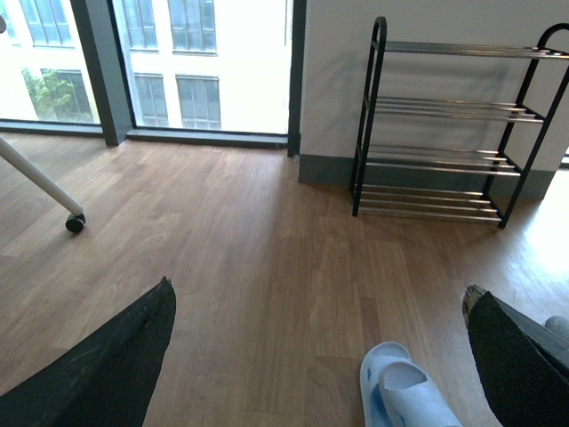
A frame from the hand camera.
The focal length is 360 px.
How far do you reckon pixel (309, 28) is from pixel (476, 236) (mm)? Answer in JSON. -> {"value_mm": 758}
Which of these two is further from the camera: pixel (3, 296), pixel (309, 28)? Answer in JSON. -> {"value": "pixel (309, 28)"}
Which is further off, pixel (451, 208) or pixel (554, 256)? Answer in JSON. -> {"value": "pixel (451, 208)"}
